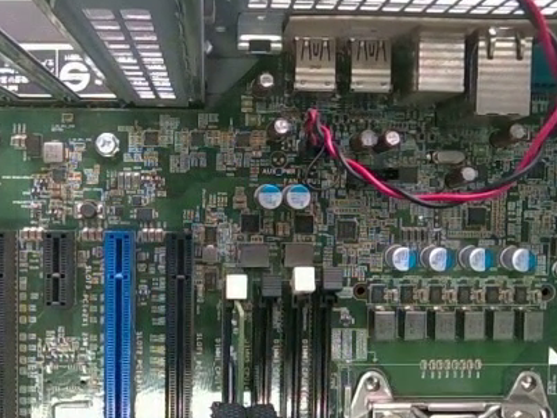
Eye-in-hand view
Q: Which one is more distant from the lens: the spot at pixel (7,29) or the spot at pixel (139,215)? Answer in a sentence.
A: Of the spot at pixel (7,29) and the spot at pixel (139,215), the more distant from the viewpoint is the spot at pixel (139,215).
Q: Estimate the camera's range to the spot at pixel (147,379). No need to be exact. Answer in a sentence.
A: From where the picture was taken, the spot at pixel (147,379) is about 0.19 meters away.
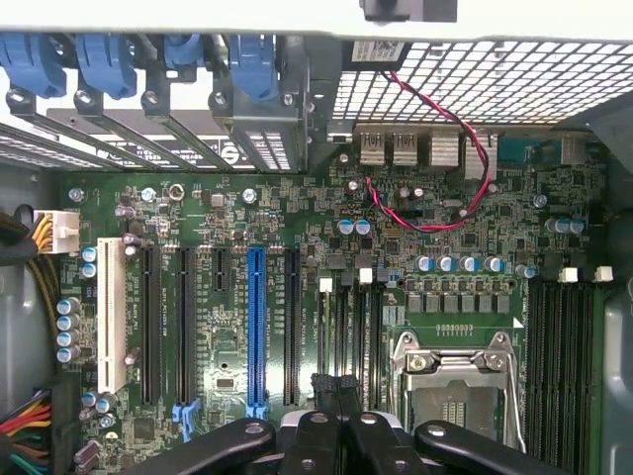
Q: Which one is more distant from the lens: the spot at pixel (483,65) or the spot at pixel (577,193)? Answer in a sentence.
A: Of the spot at pixel (483,65) and the spot at pixel (577,193), the more distant from the viewpoint is the spot at pixel (577,193).
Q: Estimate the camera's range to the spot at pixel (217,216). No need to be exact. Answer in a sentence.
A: From where the picture was taken, the spot at pixel (217,216) is about 0.23 meters away.
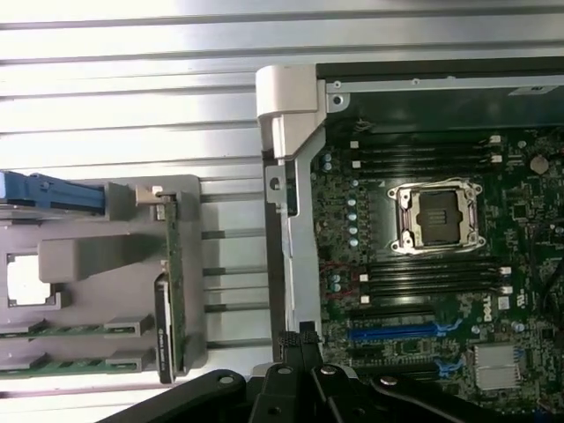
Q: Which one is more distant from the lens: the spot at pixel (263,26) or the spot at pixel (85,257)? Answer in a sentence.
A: Of the spot at pixel (263,26) and the spot at pixel (85,257), the more distant from the viewpoint is the spot at pixel (263,26).
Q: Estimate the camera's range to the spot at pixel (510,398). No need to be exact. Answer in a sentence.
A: From where the picture was taken, the spot at pixel (510,398) is about 0.36 meters away.
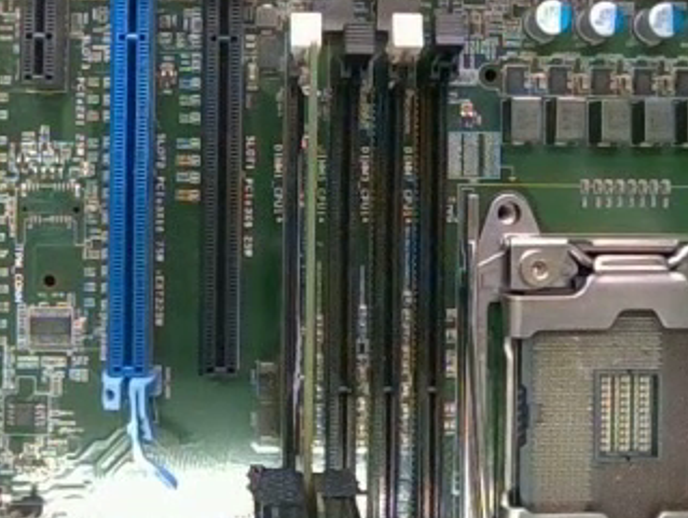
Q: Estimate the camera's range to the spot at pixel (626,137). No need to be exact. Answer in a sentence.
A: From where the picture was taken, the spot at pixel (626,137) is about 0.20 meters away.
